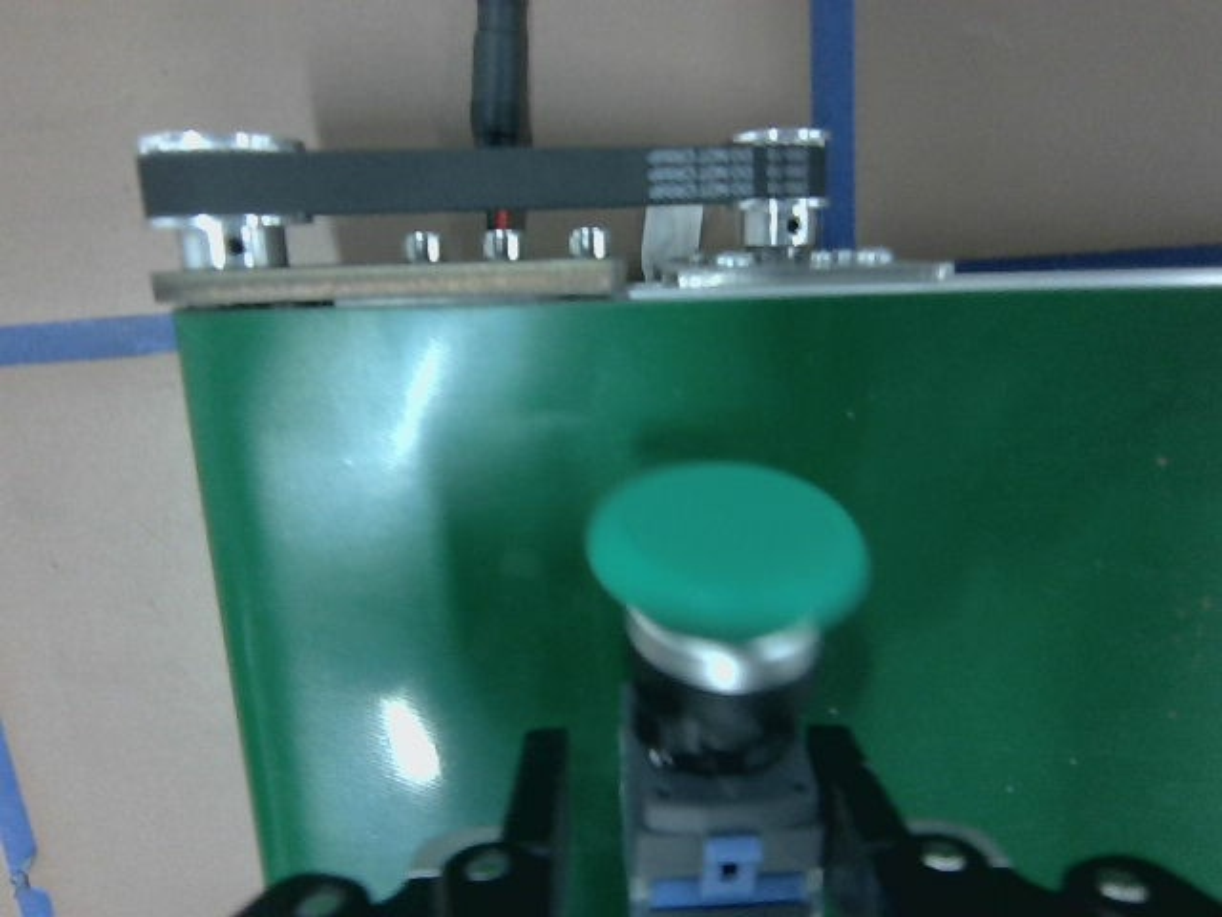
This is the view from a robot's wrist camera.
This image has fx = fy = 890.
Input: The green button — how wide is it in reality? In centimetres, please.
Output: approximately 3.9 centimeters
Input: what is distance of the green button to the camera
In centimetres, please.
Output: approximately 12.3 centimeters
